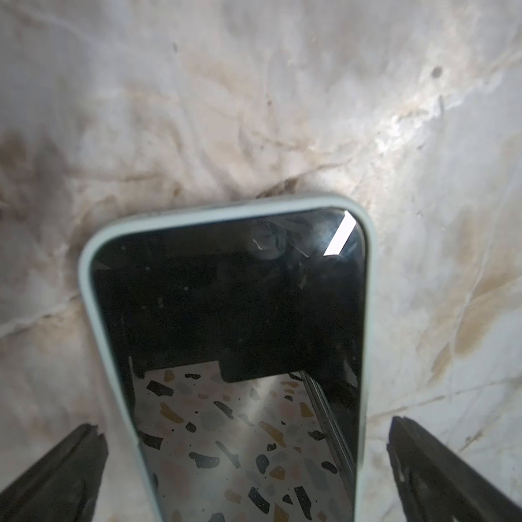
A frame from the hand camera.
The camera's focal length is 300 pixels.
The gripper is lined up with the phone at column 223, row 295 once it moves 0.6 cm to the left and 4.5 cm up.
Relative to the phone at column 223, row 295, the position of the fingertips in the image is lower.
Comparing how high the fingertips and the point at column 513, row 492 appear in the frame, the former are higher.
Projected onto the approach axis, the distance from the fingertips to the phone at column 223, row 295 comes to 0.7 cm.
